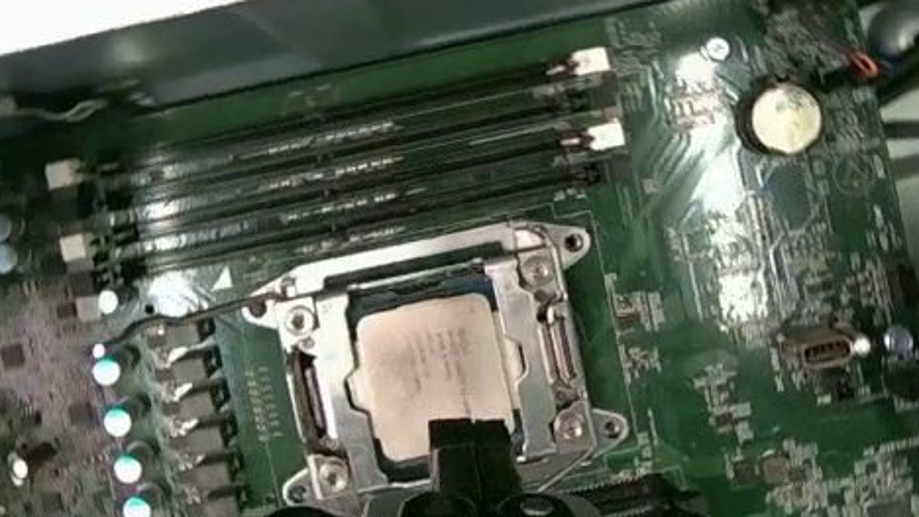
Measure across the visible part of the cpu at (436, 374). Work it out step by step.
True size ~ 4.4 cm
Endpoints: (354, 399), (503, 355)
Size in the image = sqrt((503 - 354)**2 + (399 - 355)**2) = 155 px
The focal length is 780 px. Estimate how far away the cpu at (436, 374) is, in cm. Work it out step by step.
Distance = focal length * true size / size in the image = 780 * 4.4 / 155 = 22.1 cm
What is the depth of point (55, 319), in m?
0.229
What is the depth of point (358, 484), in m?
0.221
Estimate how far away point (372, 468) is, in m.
0.221
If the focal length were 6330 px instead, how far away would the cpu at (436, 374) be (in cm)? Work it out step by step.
Distance = focal length * true size / size in the image = 6330 * 4.4 / 155 = 179.7 cm
